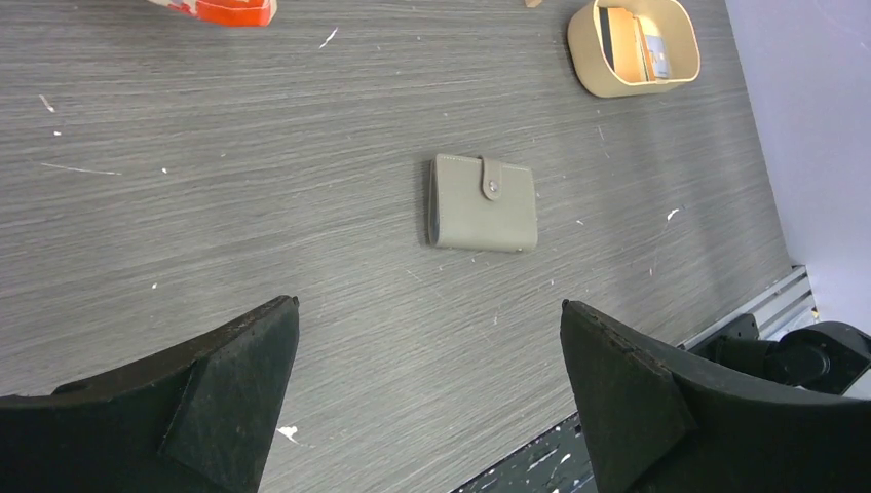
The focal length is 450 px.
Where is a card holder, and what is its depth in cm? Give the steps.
Pixel: (482, 189)
Edges: (481, 250), (486, 158)
Apparent size = √((486 − 481)² + (250 − 158)²) = 92 px
Actual size ≈ 7.8 cm
Depth = focal length × actual size ÷ apparent size = 450 × 7.8 ÷ 92 = 38.2 cm
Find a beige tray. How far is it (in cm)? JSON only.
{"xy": [679, 43], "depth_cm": 53.8}
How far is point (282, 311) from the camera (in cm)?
13.1
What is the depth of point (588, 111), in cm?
49.0
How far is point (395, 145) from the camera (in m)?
0.365
